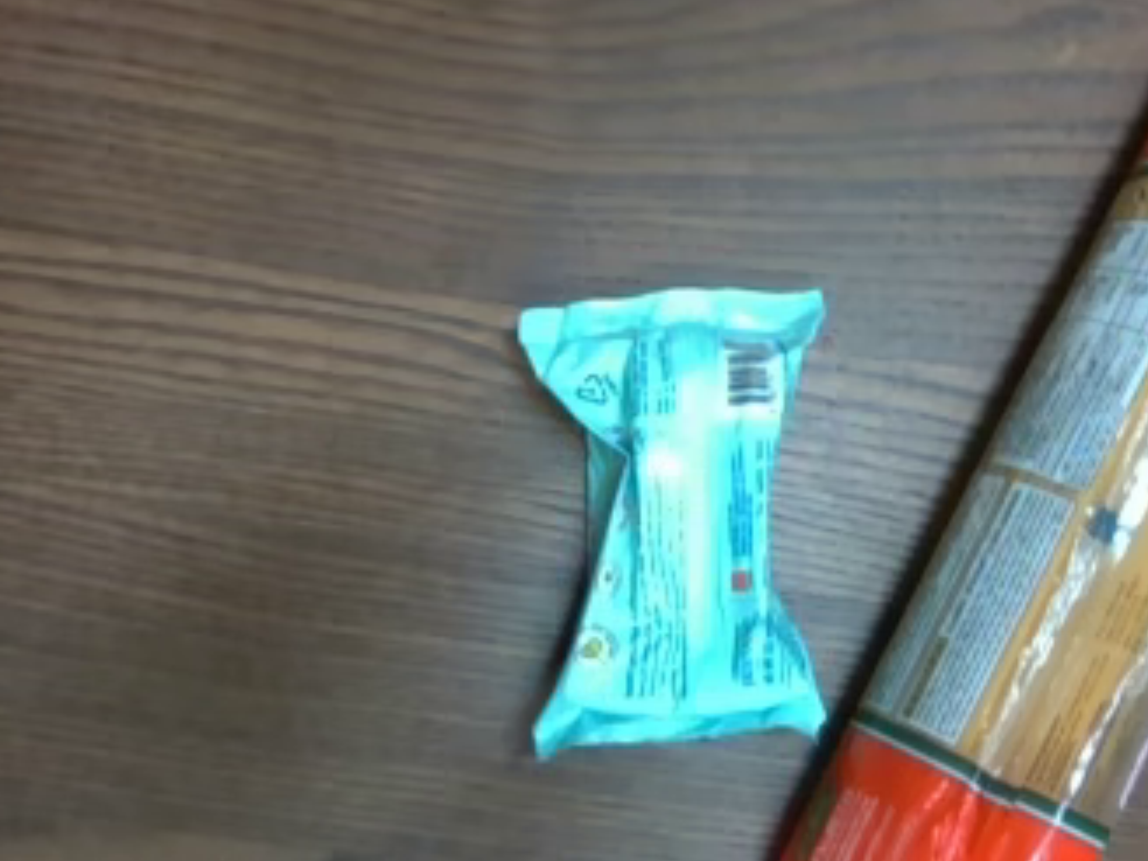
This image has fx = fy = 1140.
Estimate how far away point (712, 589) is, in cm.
30.3
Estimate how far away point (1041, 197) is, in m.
0.35
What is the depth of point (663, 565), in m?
0.30
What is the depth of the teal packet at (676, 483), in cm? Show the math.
Actual size ≈ 12.3 cm
Opposite edges: (670, 291), (686, 736)
Size in the image = √((686 - 670)² + (736 - 291)²) = 445 px
Distance = focal length · actual size / size in the image = 1140 · 12.3 / 445 = 31.5 cm
